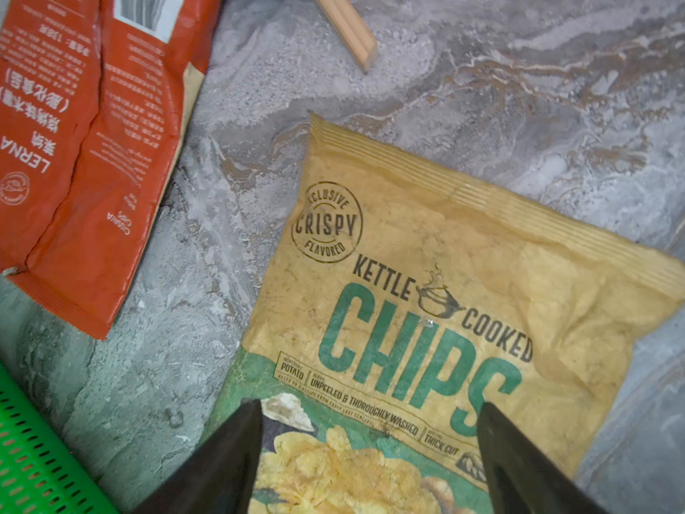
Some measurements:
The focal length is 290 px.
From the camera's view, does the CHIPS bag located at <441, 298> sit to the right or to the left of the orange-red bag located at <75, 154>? right
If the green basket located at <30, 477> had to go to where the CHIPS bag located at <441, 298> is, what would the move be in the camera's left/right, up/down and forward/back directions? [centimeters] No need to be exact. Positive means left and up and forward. (-27, 12, -3)
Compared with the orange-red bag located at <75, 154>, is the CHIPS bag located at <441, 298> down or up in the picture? down
